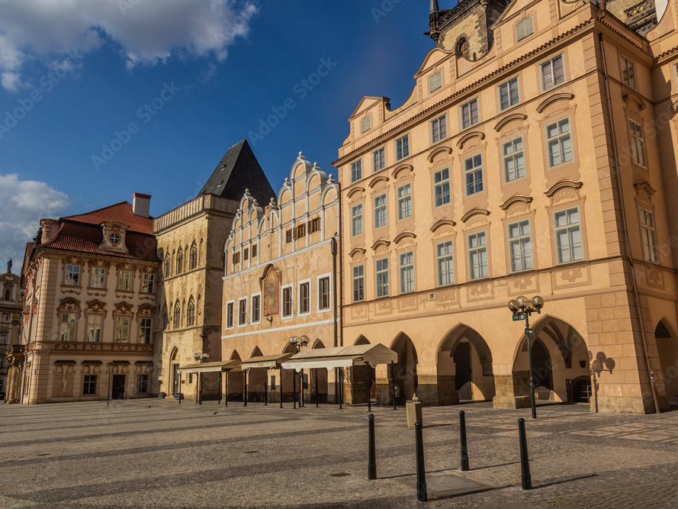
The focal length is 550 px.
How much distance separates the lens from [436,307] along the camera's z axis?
78.5ft

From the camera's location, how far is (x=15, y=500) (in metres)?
7.63

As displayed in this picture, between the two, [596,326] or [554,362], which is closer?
[596,326]

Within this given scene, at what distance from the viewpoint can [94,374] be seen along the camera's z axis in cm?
4662

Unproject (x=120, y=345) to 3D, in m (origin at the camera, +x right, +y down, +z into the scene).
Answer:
(-19.18, 7.95, 48.09)

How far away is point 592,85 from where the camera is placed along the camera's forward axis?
758 inches

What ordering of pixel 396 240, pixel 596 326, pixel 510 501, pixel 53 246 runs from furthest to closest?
pixel 53 246, pixel 396 240, pixel 596 326, pixel 510 501

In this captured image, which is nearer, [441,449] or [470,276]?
[441,449]

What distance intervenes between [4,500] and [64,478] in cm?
167

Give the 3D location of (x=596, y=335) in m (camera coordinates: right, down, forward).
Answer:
(8.40, 2.64, 17.98)

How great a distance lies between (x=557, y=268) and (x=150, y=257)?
41165 millimetres

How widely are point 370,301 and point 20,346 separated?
36812mm

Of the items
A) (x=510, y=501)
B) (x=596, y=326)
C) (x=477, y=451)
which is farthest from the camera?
(x=596, y=326)

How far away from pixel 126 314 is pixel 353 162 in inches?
1152

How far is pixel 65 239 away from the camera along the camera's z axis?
47726 mm

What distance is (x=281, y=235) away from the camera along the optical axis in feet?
118

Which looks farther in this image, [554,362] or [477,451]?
[554,362]

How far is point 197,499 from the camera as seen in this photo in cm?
747

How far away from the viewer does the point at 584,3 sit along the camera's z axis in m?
19.8

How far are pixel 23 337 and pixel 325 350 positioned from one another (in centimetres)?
4301

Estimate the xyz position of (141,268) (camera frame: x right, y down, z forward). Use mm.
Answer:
(-18310, 1343, 50878)

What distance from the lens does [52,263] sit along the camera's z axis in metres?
46.0

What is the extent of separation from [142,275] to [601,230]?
4239 cm
